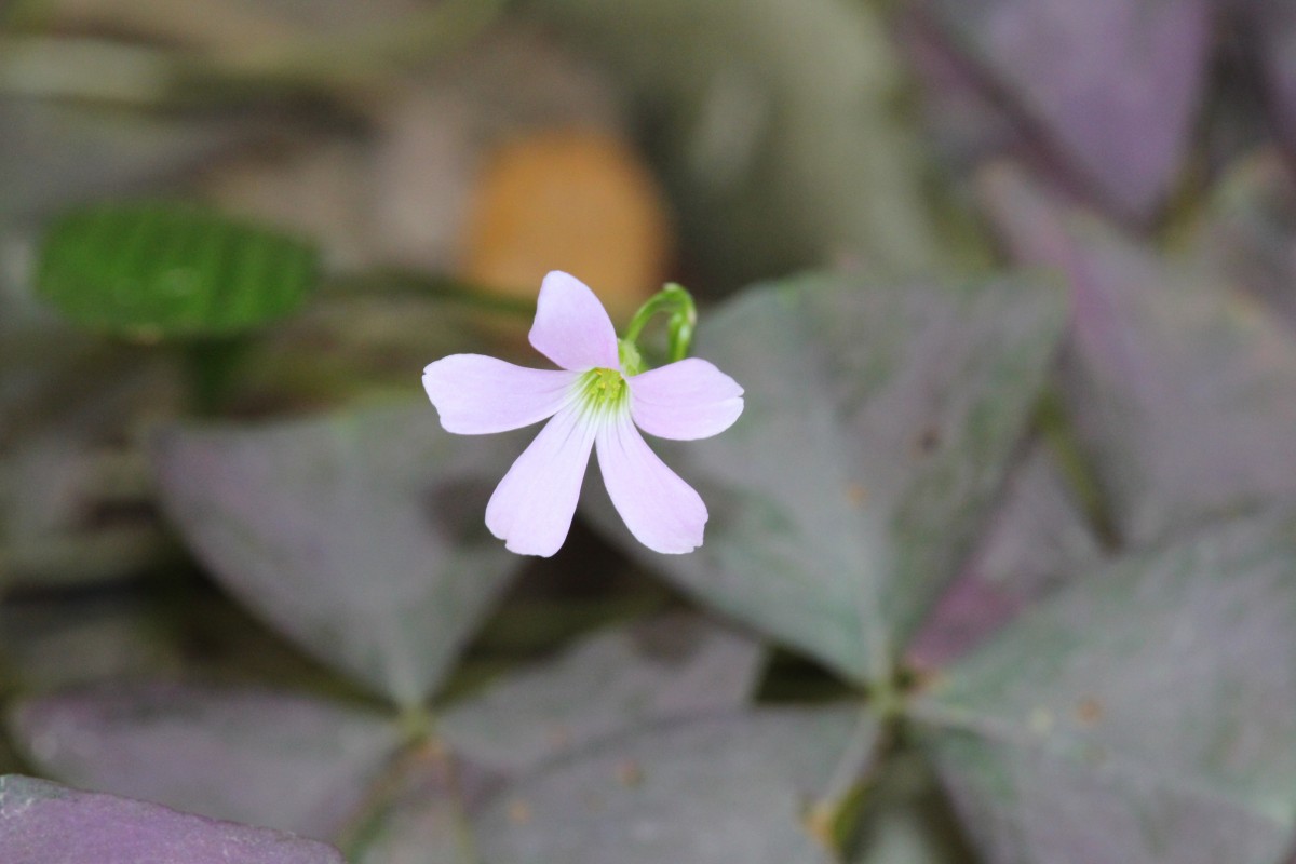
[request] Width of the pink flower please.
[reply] Approx. 20mm
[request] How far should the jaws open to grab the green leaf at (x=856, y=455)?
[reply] Approx. 35mm
